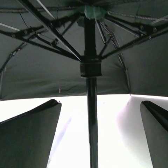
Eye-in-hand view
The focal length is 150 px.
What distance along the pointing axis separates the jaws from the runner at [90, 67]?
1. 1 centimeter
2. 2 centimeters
2. 2 centimeters
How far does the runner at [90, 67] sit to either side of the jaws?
1 centimeter to the left
